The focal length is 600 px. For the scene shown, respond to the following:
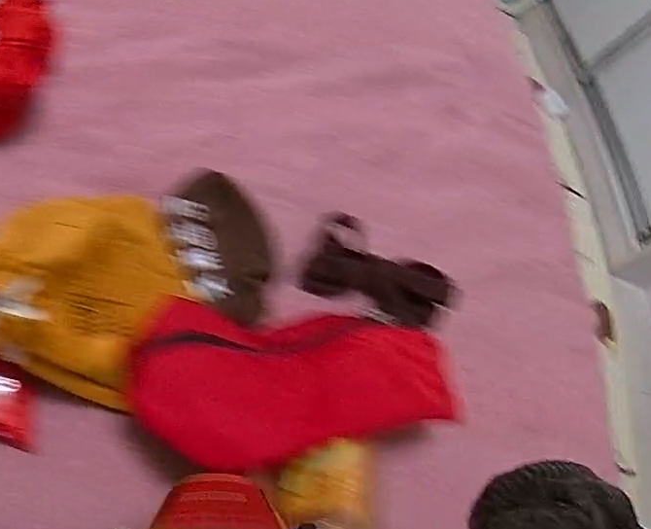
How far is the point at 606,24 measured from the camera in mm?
1653

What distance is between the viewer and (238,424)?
23.5cm

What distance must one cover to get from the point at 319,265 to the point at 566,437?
245mm

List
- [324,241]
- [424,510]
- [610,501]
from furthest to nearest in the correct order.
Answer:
[324,241] > [424,510] > [610,501]

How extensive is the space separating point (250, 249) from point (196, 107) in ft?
0.386

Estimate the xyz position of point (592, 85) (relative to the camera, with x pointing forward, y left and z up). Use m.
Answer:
(1.708, -0.850, 0.598)

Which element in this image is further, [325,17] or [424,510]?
[325,17]

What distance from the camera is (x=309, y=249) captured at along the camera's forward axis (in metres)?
0.373

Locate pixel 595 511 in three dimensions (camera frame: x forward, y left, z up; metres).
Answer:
(0.157, -0.085, -0.068)

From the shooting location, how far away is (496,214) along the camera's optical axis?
49.1 centimetres

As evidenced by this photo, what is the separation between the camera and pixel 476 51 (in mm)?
608

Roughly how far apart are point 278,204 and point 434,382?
14.7 cm

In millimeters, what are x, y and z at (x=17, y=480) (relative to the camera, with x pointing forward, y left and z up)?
(235, 141, -96)

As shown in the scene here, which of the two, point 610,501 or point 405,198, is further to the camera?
point 405,198

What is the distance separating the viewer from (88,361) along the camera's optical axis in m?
0.248

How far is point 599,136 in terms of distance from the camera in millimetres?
1624

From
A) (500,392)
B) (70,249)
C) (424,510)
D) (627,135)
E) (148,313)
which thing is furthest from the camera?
(627,135)

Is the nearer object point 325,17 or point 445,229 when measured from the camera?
point 445,229

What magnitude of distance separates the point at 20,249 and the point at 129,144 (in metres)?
0.140

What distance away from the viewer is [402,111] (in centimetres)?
48.6

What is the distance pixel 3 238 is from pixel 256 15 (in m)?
0.314

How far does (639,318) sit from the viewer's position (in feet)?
5.085

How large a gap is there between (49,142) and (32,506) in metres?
0.209
